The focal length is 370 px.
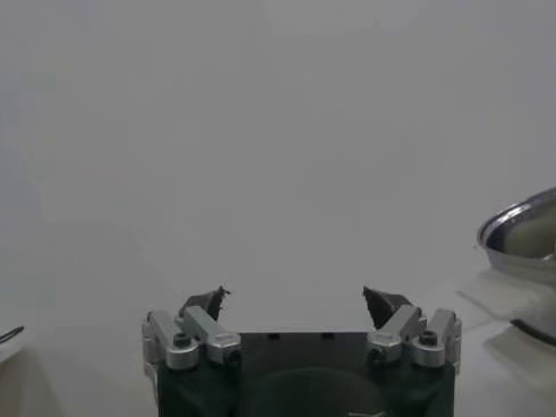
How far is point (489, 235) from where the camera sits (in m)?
0.392

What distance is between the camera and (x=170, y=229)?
0.580m

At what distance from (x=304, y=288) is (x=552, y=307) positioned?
363 mm

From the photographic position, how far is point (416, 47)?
22.32 inches

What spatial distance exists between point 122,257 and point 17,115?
0.266 metres

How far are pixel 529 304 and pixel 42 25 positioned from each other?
691 millimetres

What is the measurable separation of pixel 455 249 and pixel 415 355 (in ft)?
1.670

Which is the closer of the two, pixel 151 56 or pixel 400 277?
pixel 151 56

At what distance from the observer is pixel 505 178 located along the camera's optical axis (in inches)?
23.45

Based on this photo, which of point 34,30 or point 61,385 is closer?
point 34,30

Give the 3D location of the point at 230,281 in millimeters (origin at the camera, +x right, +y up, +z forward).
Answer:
(-76, -116, 593)

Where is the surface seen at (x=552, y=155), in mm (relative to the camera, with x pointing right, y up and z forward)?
(438, 84, 595)

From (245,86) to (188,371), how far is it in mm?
484

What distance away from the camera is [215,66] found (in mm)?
558

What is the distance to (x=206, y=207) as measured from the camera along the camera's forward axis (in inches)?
22.78

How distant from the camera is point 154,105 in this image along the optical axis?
0.560 meters

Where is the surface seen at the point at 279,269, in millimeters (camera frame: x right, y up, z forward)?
(1, -96, 595)

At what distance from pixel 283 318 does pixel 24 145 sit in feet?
1.585

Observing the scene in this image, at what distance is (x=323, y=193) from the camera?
1.918 feet

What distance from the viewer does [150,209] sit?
0.575m
